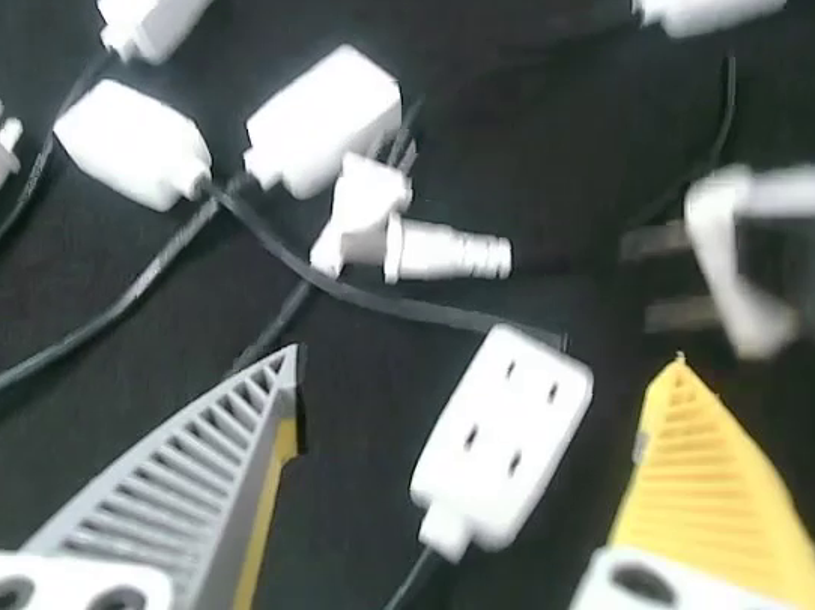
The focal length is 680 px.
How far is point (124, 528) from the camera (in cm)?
8.1
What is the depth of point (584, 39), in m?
0.265
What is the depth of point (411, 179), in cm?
23.8
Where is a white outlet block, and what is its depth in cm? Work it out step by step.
Position in the image: (519, 403)
Endpoints: (439, 553), (548, 347)
Size in the image = √((548 − 439)² + (553 − 347)²) = 233 px
True size ≈ 5.9 cm
Distance from the camera = focal length × true size / size in the image = 680 × 5.9 / 233 = 17.2 cm
